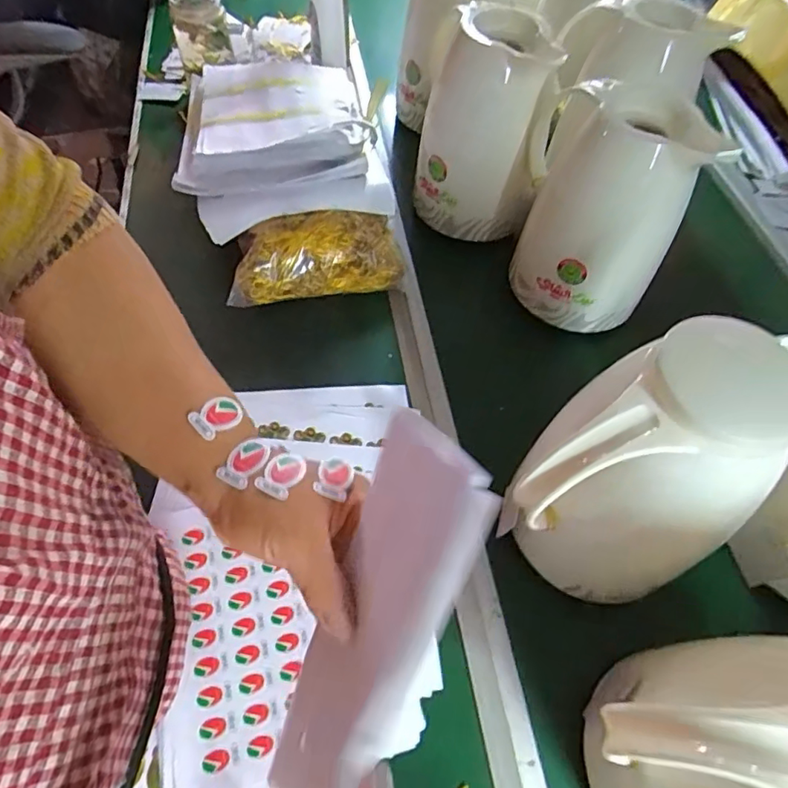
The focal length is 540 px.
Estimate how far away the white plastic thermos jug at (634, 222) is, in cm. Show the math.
Endpoints: (675, 91), (528, 311)
Physical span ≈ 28.7 cm
Apparent span = √((675 - 528)² + (311 - 91)²) = 265 px
Distance = focal length · physical span / apparent span = 540 · 28.7 / 265 = 58.5 cm
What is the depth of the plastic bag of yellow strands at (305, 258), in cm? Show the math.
Endpoints: (232, 283), (404, 263)
Physical span ≈ 20.1 cm
Apparent span = √((404 - 232)² + (283 - 263)²) = 173 px
Distance = focal length · physical span / apparent span = 540 · 20.1 / 173 = 62.7 cm
